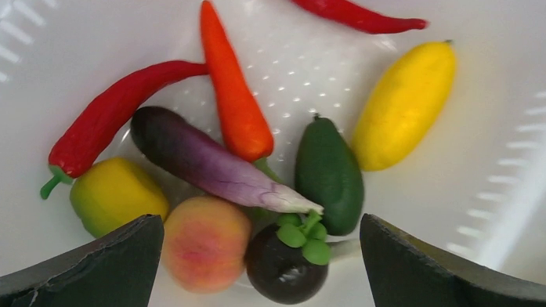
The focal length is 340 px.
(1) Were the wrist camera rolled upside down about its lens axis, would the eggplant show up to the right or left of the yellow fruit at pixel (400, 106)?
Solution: right
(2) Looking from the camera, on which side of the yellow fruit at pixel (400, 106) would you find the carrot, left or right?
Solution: left
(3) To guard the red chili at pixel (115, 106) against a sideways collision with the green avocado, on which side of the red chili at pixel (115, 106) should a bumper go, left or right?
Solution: right
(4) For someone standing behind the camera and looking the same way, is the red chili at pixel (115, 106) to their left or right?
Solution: left
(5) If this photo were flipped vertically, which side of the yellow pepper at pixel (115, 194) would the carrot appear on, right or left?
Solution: right
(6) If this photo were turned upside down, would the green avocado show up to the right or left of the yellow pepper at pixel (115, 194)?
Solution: left
